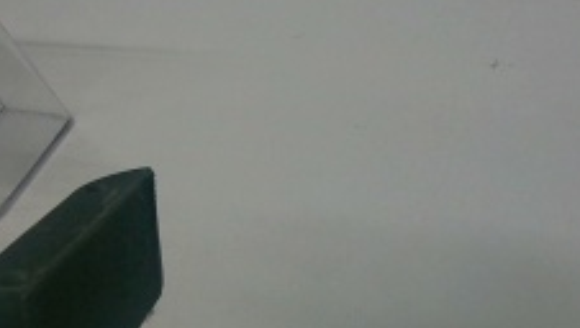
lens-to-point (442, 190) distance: 7 inches.
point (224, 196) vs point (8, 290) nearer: Point (8, 290).
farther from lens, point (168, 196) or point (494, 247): Point (168, 196).
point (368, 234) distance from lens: 7 inches.
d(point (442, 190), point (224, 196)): 3 inches.
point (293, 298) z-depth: 7 inches.
